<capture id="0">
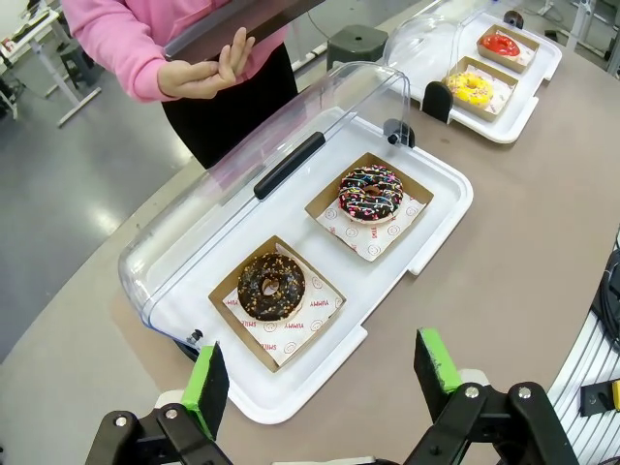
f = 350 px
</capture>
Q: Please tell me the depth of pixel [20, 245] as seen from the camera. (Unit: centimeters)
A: 179.9
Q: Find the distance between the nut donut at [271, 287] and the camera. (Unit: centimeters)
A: 46.4
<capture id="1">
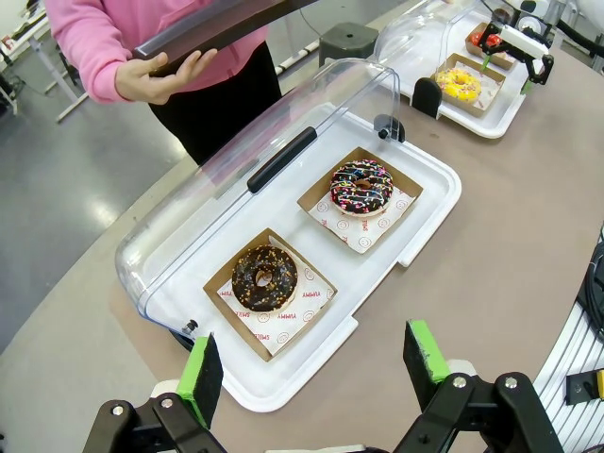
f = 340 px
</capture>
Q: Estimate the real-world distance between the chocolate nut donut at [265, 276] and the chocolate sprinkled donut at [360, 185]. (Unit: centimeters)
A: 18.9
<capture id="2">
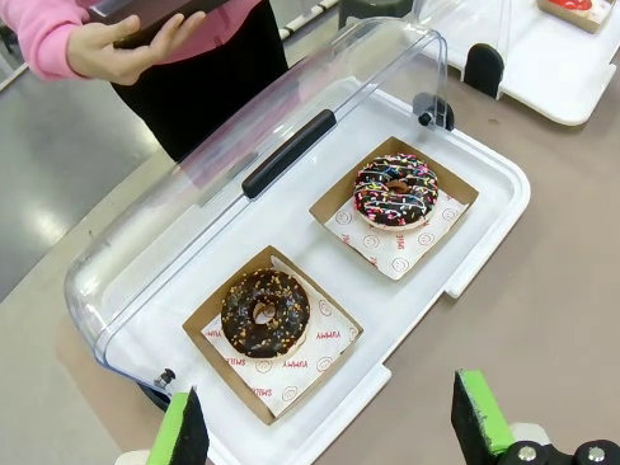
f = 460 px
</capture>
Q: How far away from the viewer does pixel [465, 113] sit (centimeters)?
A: 58.0
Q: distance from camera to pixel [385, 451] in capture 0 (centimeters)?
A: 37.1
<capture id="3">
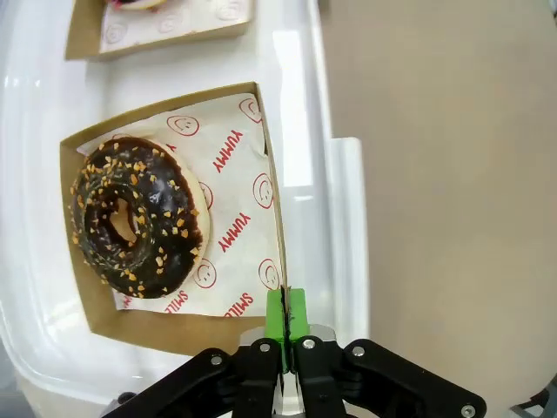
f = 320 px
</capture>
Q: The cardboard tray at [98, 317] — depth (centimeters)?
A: 18.5
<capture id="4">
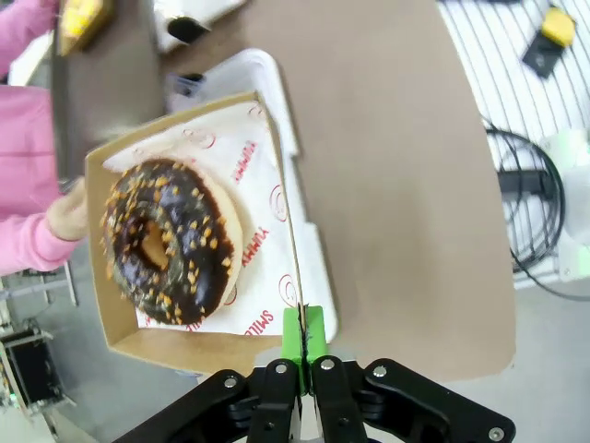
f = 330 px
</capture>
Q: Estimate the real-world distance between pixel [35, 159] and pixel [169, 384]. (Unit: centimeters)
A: 197.1
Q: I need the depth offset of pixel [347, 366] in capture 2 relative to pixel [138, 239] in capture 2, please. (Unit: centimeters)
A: 10.2
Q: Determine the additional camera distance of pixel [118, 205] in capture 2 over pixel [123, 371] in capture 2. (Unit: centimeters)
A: 144.2
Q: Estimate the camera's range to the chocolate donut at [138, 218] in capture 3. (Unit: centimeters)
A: 16.5
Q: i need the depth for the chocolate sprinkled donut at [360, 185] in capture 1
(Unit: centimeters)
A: 49.1
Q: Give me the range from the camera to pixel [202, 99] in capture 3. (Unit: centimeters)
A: 18.0
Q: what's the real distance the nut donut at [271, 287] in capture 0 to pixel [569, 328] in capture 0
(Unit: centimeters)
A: 43.4
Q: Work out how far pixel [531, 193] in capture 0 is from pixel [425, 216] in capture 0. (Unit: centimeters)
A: 20.2
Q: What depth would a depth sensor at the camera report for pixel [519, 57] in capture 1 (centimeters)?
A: 46.8
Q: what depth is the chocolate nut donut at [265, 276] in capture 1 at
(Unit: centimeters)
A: 46.2
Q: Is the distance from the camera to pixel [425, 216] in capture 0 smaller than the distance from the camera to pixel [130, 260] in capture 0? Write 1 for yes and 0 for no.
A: 0
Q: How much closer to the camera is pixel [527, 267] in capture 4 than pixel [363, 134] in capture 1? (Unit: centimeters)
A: 11.2
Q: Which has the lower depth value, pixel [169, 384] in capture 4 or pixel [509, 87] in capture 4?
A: pixel [509, 87] in capture 4
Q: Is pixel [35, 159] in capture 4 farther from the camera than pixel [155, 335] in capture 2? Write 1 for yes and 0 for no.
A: 1
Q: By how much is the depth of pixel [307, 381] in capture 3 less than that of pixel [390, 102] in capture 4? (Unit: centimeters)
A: 32.9
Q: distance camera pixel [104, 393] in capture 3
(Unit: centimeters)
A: 19.2
